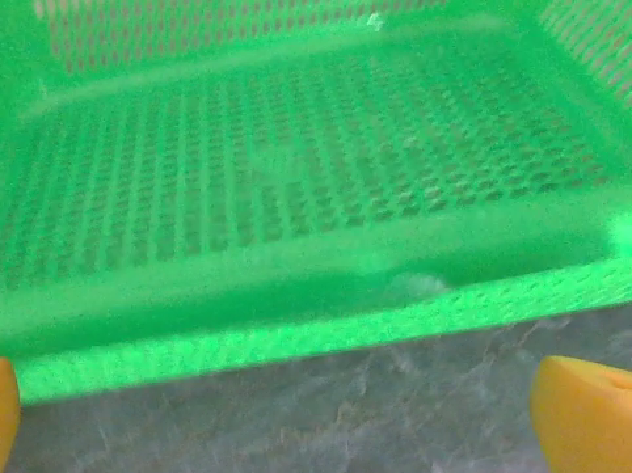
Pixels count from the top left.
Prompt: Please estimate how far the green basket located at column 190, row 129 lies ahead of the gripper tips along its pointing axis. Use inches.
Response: 8.0 inches or so.

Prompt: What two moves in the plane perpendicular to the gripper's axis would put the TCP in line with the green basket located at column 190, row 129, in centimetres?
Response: It's 4.6 centimetres to the left and 2.2 centimetres down in the gripper's frame.

